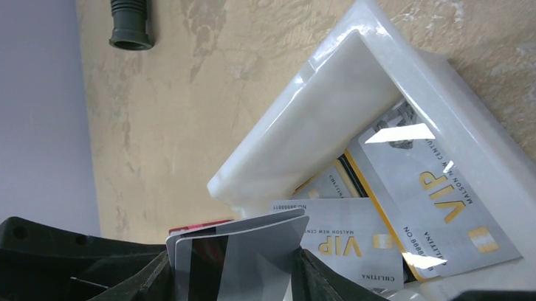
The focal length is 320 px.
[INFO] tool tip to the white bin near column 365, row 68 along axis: 4 cm
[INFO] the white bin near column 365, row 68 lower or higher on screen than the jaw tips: higher
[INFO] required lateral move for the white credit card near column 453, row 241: right
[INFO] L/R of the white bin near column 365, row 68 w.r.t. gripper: right
